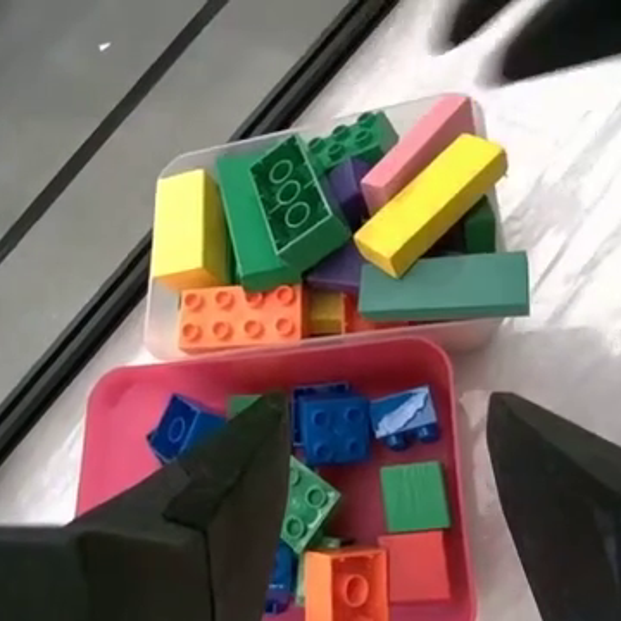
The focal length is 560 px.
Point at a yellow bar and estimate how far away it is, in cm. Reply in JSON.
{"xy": [188, 225], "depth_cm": 29.9}
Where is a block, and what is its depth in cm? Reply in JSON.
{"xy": [421, 213], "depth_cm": 24.4}
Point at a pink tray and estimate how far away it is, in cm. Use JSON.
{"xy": [392, 364], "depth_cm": 27.3}
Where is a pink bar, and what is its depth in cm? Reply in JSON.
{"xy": [449, 119], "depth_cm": 27.2}
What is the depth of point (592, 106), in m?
0.335
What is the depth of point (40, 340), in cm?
153.1
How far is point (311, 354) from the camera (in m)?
0.267
